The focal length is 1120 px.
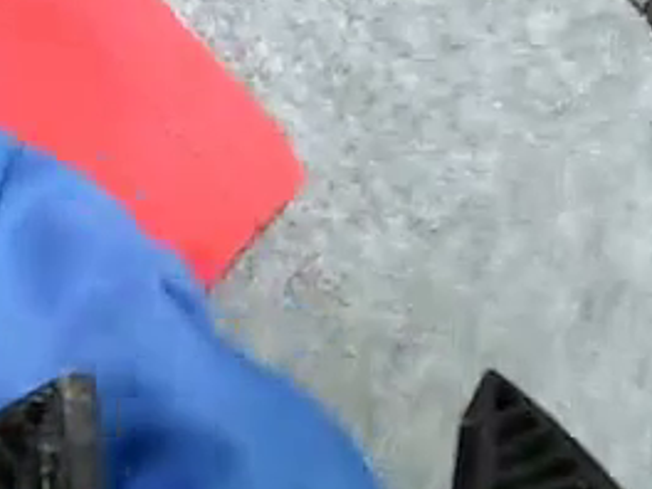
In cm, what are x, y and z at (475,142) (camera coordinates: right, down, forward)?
(3.7, -2.6, 28.9)

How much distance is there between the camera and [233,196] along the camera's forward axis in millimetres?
249

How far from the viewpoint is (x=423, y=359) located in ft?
0.89

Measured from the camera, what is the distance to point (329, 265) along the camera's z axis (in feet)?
0.86

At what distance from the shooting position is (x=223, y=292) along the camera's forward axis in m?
0.25

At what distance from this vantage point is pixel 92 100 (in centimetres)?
23.7

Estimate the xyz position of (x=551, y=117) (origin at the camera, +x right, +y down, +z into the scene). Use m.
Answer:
(0.057, -0.033, 0.302)

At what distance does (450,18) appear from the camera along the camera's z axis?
0.29m

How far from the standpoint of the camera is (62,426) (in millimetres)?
122

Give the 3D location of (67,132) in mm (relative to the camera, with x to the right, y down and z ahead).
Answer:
(-54, -24, 233)

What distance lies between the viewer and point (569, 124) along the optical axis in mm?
304

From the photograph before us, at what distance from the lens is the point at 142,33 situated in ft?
0.80
